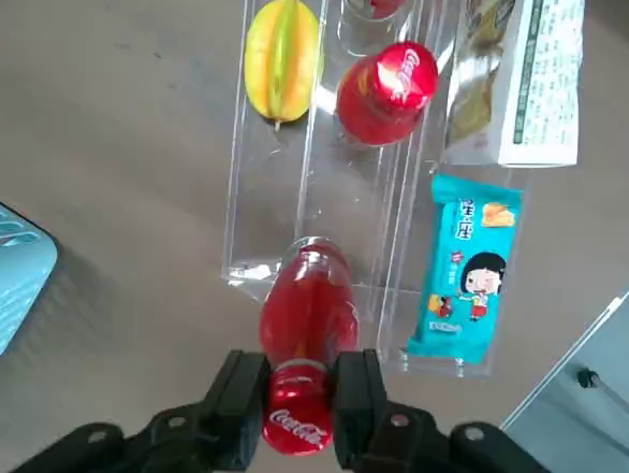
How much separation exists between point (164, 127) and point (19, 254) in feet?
0.589

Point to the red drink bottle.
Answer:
(308, 315)

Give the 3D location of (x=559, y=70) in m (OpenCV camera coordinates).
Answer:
(0.105, -0.071, 0.173)

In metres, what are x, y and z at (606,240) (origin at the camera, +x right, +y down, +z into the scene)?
(0.322, 0.004, 0.442)

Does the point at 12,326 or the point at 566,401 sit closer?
the point at 12,326

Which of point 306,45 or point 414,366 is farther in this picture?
point 306,45

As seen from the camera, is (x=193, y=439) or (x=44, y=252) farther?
(x=44, y=252)

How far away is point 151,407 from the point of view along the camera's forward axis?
0.485 metres

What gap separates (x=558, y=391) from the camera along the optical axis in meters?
1.288

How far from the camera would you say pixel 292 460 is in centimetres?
49.3

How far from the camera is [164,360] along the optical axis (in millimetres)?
474

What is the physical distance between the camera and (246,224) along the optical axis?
1.459ft

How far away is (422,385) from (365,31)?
38.5 cm

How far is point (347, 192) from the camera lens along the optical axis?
437 millimetres

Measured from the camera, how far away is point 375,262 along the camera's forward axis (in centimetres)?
45.0

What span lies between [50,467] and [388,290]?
1.290ft

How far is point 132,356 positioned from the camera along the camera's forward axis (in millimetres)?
474

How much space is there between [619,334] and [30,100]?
1566mm
